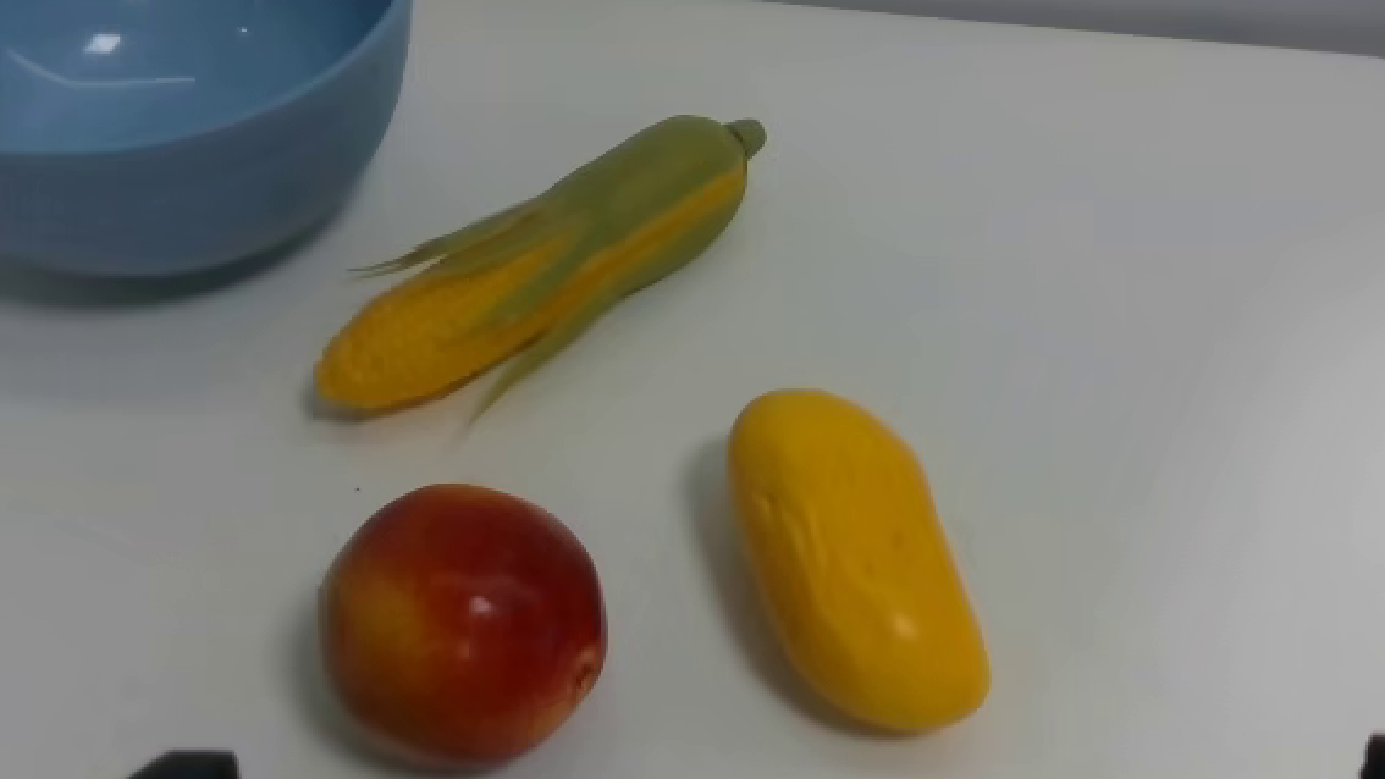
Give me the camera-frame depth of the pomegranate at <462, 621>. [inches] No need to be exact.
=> 15 in.
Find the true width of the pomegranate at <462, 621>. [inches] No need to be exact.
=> 3 in.
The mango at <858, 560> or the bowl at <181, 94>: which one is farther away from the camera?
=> The bowl.
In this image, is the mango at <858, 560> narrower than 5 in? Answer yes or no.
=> Yes.
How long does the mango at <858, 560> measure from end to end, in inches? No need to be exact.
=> 4 in.
